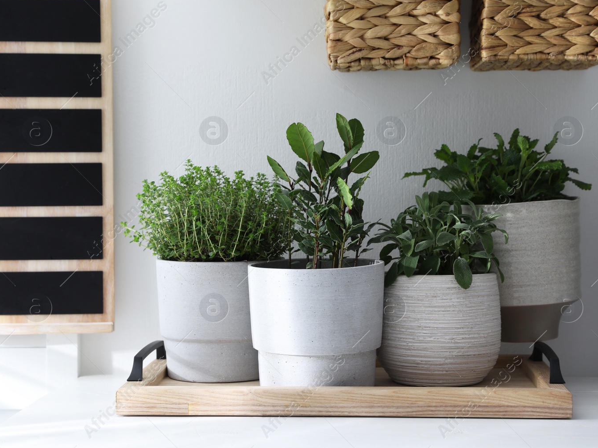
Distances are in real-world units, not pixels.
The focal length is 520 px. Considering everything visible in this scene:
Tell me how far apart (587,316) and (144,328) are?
0.89 meters

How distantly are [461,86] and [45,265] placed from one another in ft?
2.94

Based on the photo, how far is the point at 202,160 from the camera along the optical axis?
1053 mm

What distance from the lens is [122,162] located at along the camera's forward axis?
1050mm

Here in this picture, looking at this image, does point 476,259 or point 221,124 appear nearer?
point 476,259

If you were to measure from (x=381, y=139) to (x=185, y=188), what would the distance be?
410 millimetres

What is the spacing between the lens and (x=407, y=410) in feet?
2.50

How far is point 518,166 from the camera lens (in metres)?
0.87

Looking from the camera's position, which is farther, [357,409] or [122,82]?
[122,82]

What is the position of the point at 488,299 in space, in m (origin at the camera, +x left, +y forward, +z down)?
(-0.29, 0.79, 0.11)

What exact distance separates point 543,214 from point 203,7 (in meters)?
0.75

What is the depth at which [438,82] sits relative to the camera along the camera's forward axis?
1031 millimetres

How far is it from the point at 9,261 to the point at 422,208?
0.80 meters

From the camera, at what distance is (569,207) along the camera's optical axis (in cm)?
86

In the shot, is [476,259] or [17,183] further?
[17,183]

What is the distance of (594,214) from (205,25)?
2.82ft

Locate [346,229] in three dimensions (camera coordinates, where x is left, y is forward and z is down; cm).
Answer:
(-7, 77, 1)

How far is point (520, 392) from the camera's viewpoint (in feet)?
2.49

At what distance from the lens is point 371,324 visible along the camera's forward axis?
0.76m

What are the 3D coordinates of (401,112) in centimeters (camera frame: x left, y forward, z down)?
(-20, 104, -22)

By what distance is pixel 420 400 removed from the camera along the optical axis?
760mm

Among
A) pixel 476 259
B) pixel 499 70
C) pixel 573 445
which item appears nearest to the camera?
pixel 573 445

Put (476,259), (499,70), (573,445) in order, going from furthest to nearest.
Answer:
1. (499,70)
2. (476,259)
3. (573,445)
